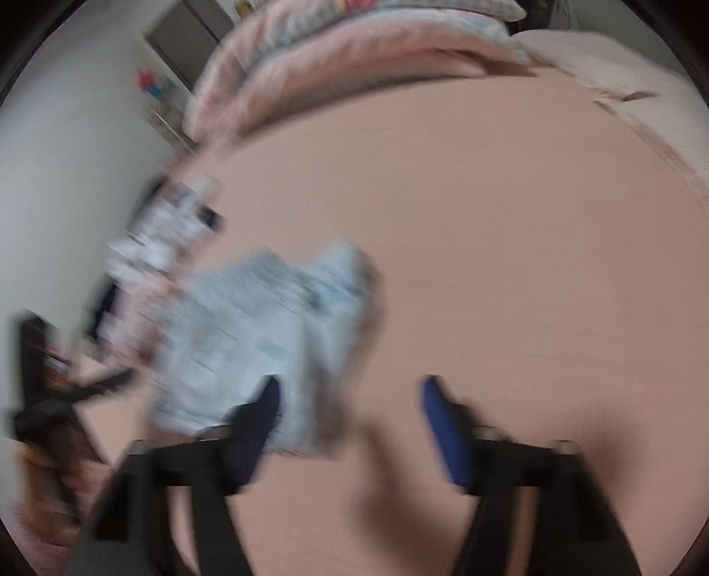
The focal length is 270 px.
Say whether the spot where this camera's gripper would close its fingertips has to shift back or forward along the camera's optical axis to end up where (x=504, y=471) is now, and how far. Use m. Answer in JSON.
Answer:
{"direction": "back", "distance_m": 0.071}

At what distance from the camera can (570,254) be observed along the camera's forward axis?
5.86 inches

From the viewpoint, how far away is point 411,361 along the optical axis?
171mm

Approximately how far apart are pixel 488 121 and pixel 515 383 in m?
0.310

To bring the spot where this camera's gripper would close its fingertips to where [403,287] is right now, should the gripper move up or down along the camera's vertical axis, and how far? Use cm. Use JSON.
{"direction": "up", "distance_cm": 4.9}

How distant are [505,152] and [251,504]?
15.87 inches

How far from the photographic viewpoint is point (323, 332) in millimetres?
196

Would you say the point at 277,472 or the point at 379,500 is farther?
the point at 277,472

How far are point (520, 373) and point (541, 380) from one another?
0.014m

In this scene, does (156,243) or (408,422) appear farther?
(156,243)

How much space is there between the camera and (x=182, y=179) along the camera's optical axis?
910 millimetres

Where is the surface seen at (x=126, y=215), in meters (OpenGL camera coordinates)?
(-2.052, 0.811, -1.735)

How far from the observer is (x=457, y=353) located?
0.160 m

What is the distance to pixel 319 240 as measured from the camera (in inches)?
10.60

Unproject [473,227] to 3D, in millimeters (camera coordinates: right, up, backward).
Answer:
(95, 61, -197)

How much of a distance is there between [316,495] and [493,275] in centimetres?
19.3

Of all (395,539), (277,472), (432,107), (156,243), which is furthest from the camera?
(156,243)

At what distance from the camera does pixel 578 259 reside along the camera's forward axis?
0.473ft

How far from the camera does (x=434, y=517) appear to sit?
117 millimetres

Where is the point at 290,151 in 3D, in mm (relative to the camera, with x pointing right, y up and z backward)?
(-117, 284, -440)

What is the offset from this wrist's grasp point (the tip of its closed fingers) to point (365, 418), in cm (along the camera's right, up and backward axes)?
(0.6, -3.6, -3.7)

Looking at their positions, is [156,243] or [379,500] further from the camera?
[156,243]

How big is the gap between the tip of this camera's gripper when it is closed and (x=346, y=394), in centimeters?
5.6

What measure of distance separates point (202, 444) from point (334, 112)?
0.597 m

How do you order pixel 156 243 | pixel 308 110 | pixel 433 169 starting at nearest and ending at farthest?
1. pixel 433 169
2. pixel 156 243
3. pixel 308 110

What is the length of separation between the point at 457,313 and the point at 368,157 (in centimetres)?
24.5

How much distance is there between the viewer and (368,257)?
229 mm
